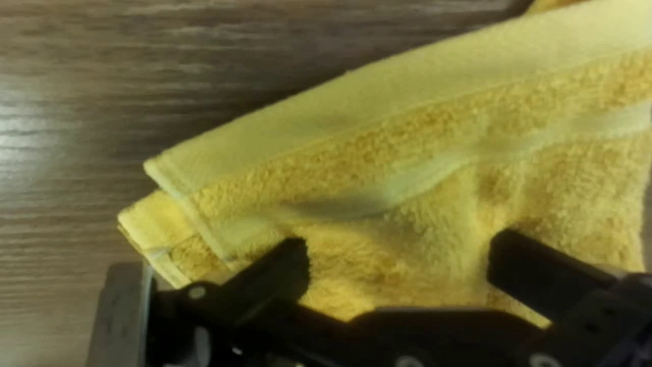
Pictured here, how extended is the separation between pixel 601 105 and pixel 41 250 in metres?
0.201

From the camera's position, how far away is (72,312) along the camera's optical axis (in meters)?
0.155

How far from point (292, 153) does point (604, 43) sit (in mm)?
96

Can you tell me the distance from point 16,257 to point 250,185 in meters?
0.100

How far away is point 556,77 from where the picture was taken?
110 mm

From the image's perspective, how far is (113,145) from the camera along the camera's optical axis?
12.6 centimetres

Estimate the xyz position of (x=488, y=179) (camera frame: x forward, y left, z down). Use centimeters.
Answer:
(12.4, -5.4, -0.2)

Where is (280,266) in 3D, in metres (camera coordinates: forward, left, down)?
(0.117, 0.015, 0.025)

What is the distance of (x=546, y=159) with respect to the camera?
0.123m

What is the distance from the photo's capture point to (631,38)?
0.349 feet

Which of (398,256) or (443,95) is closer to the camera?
(443,95)

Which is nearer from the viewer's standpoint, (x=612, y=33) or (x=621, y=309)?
(x=621, y=309)

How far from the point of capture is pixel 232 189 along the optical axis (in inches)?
4.83

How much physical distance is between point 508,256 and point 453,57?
6.7cm

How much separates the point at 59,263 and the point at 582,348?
0.554 ft

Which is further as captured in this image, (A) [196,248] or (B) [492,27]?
(A) [196,248]

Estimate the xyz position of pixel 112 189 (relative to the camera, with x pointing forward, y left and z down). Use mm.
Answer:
(133, 77, 2)

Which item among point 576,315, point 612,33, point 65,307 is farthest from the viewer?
point 65,307

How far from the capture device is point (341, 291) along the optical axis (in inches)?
5.43

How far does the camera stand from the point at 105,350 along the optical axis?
7.8 centimetres

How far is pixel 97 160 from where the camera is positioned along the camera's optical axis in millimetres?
129

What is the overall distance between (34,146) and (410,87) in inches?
4.92

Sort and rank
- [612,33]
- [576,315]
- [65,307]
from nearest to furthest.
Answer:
1. [576,315]
2. [612,33]
3. [65,307]
